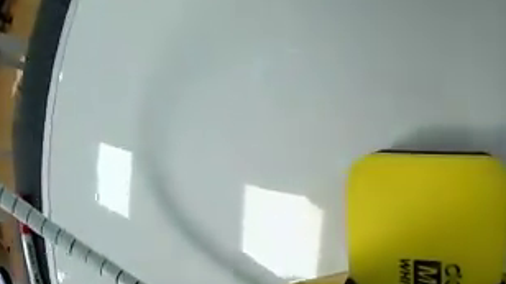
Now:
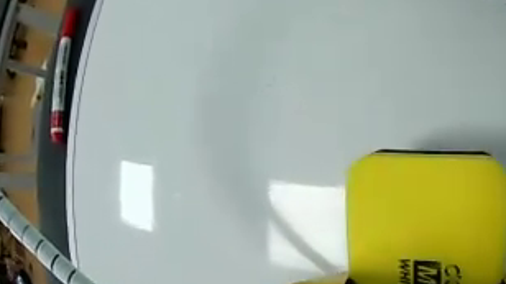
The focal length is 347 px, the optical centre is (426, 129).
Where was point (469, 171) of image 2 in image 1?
moved
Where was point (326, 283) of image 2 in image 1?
on the gripper
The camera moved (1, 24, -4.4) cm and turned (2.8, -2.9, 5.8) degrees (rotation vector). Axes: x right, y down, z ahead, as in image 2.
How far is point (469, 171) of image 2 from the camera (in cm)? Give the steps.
Same point in image 1: it moved, so can't triangulate
Depth ≈ 10.6 cm
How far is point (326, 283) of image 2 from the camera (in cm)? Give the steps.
Same point in image 1: it moves with the camera, so can't triangulate
Depth ≈ 10.0 cm
